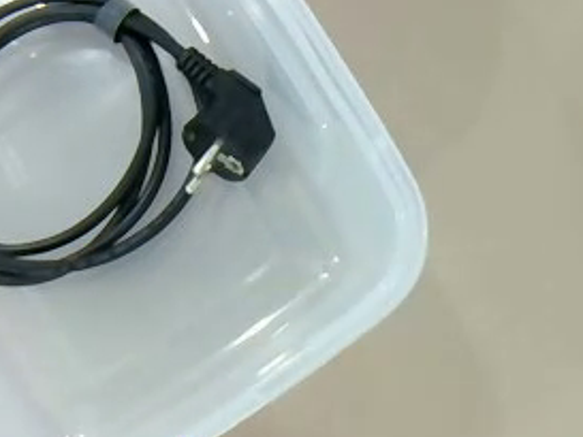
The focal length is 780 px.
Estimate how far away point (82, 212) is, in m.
0.355
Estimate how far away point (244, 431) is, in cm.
36.5
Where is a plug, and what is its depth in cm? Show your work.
Position in the image: (229, 135)
Endpoints: (224, 69), (231, 180)
Apparent span = √((231 - 224)² + (180 - 69)²) = 111 px
Physical span ≈ 5.1 cm
Distance from the camera = focal length · physical span / apparent span = 780 · 5.1 / 111 = 35.8 cm
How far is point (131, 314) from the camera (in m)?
0.356
